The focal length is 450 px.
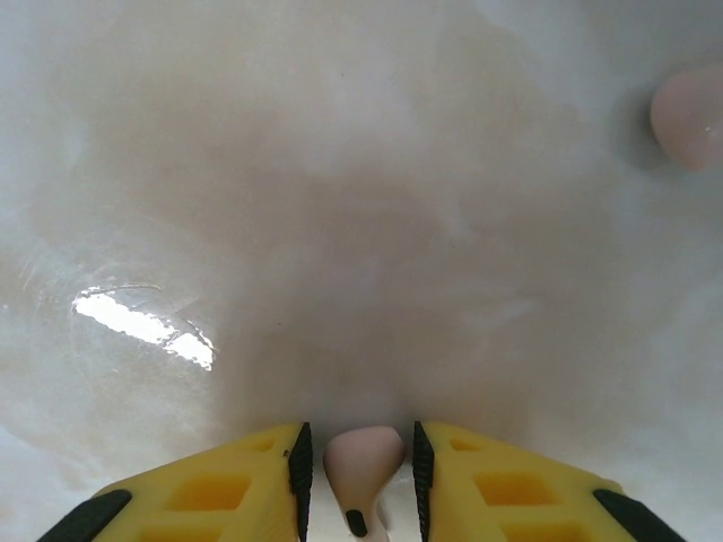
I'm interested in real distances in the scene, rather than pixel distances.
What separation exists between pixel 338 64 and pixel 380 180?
0.069ft

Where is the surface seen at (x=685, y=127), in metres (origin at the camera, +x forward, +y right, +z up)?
(0.077, 0.057, 0.026)

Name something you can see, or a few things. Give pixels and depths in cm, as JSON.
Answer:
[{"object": "pale pink earbud", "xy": [364, 455], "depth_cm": 8.7}]

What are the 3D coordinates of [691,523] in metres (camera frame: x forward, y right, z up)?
(0.101, 0.076, -0.057)

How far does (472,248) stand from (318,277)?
0.030 metres

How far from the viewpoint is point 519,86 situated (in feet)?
0.256

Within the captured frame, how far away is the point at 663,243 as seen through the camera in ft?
0.281

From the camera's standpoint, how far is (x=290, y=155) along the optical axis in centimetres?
7.9

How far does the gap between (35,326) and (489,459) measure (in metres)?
0.087

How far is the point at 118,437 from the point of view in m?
0.091

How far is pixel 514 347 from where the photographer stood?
0.090 meters

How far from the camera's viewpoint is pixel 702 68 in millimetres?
78

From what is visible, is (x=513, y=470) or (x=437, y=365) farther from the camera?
(x=437, y=365)

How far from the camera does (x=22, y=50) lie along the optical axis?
74 millimetres

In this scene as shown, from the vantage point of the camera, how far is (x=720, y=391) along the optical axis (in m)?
0.094

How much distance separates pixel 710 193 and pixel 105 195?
0.370 ft

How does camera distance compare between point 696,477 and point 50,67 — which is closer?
point 50,67

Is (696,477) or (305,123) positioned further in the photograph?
(696,477)
